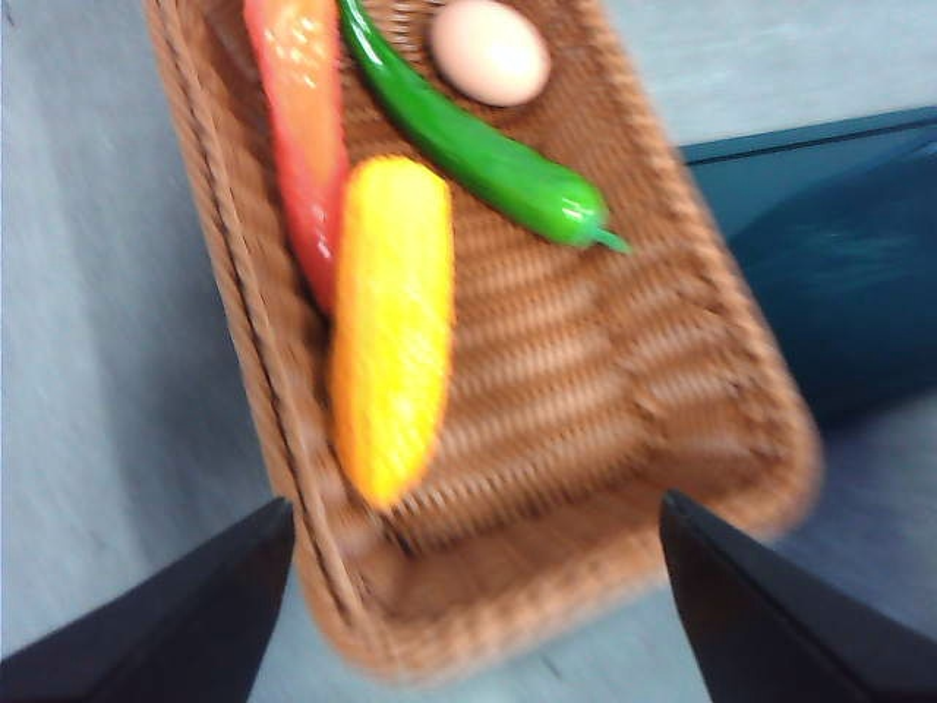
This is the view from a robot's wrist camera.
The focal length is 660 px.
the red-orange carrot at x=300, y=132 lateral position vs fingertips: left by 76 millimeters
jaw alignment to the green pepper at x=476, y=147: left by 2 millimeters, up by 52 millimeters
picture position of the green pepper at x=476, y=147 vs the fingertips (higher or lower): higher
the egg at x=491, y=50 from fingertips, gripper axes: right by 5 millimeters, up by 95 millimeters, forward by 249 millimeters
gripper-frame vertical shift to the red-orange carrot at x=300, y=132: up by 59 millimeters
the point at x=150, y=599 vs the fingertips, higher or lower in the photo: lower
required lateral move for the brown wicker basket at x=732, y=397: right
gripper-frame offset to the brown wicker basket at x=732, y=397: right by 105 millimeters, down by 44 millimeters, forward by 150 millimeters
